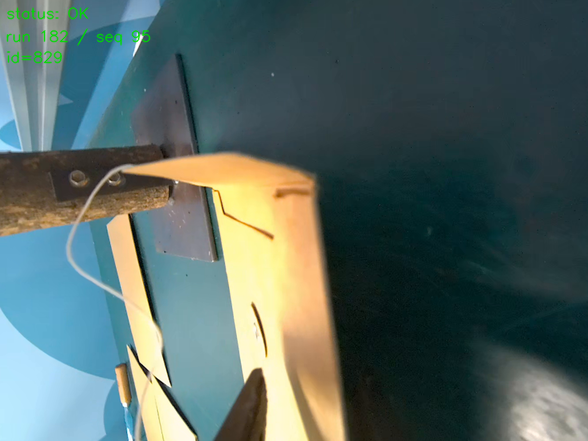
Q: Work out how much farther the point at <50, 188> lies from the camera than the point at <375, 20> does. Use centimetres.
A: 9.5cm.
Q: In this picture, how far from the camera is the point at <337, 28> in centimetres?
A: 11.2cm.
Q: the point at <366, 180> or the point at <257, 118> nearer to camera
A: The point at <366, 180>.
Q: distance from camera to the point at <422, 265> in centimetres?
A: 10.1cm.
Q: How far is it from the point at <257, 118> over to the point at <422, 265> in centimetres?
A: 10.9cm.
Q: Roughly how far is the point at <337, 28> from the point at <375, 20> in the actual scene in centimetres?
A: 1.7cm.
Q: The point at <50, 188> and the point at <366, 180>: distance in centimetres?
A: 20.0cm.
